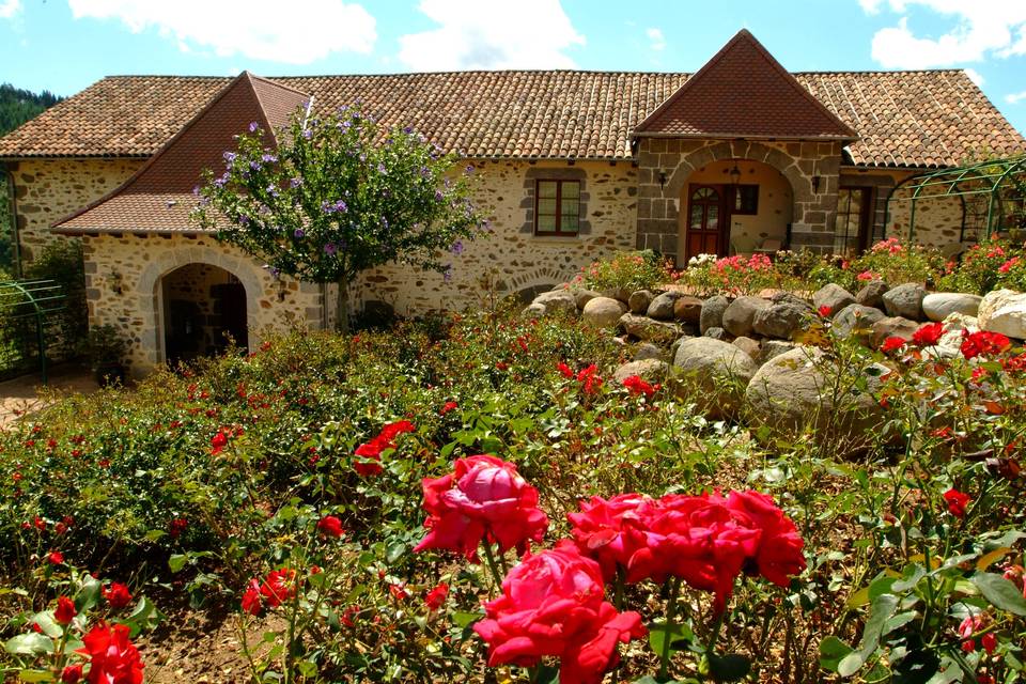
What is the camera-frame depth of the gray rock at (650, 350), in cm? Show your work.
Edges: (633, 354), (667, 354)
Physical size across the view ~ 35.9 cm
Size in the image = 667 - 633 = 34 px
Focal length ~ 760 px
Distance = focal length * physical size / size in the image = 760 * 35.9 / 34 = 802.5 cm
